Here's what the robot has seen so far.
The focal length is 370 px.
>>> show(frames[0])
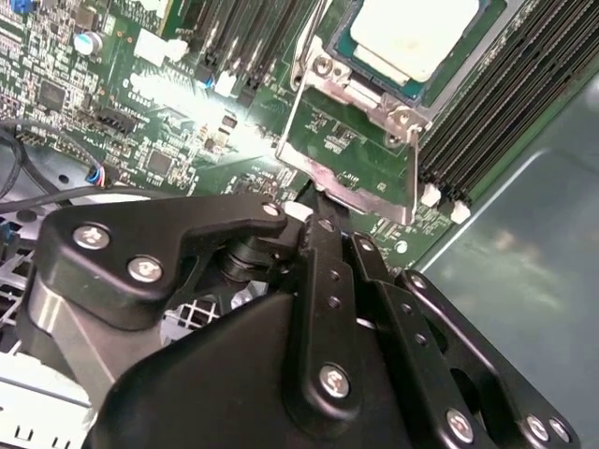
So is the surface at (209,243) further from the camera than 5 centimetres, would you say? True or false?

True

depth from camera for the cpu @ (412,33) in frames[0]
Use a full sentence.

The distance from the camera to the cpu @ (412,33) in frames[0] is 15.8 centimetres.

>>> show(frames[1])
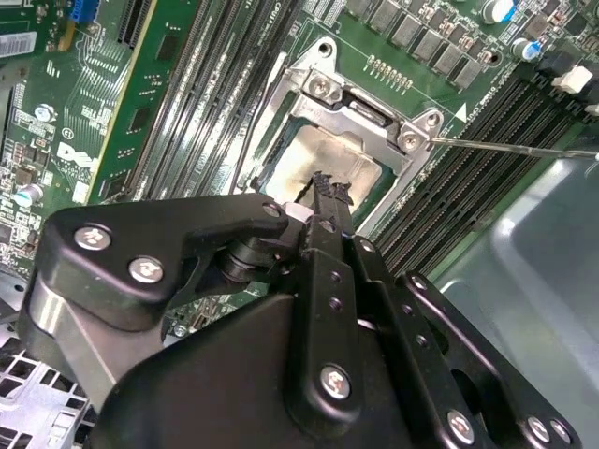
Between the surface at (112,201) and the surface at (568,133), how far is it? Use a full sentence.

The Euclidean distance from the surface at (568,133) to the surface at (112,201) measures 20.7 centimetres.

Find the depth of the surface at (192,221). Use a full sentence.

Looking through the camera, the surface at (192,221) is about 8.9 centimetres away.

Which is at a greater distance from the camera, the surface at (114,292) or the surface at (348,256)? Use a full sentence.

From the camera's viewpoint, the farther of the surface at (114,292) and the surface at (348,256) is the surface at (348,256).

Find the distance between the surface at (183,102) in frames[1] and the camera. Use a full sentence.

In camera coordinates, the surface at (183,102) in frames[1] has a depth of 15.6 centimetres.

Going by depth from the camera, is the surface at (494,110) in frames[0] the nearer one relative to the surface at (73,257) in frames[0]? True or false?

False

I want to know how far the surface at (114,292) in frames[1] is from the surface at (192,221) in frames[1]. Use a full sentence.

Taking depth into account, the surface at (114,292) in frames[1] and the surface at (192,221) in frames[1] are 2.9 centimetres apart.

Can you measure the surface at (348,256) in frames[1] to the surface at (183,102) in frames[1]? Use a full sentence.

The segment joining the surface at (348,256) in frames[1] and the surface at (183,102) in frames[1] has a length of 9.6 centimetres.

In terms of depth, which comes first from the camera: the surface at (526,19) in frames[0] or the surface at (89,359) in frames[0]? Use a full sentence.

Of the surface at (526,19) in frames[0] and the surface at (89,359) in frames[0], the one in front from the camera's view is the surface at (89,359) in frames[0].

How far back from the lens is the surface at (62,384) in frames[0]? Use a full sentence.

The distance from the camera to the surface at (62,384) in frames[0] is 17.5 centimetres.

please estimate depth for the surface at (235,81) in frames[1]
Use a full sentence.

The surface at (235,81) in frames[1] sits 15.3 centimetres from the camera.

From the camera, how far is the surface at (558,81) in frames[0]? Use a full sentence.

The range from the camera to the surface at (558,81) in frames[0] is 17.3 centimetres.

